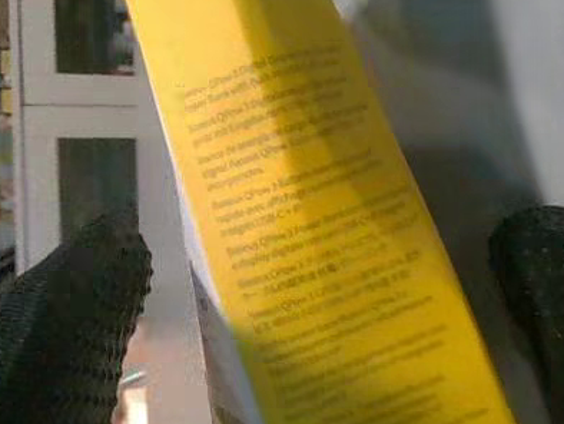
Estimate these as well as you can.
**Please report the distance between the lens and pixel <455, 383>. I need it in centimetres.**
8.1 cm

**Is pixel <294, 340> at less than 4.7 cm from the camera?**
No

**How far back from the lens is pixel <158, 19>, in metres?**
0.092 m

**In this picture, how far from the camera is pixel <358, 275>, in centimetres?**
8.2 cm

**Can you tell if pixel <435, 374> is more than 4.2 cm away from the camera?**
Yes

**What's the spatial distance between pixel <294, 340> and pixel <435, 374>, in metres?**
0.020 m

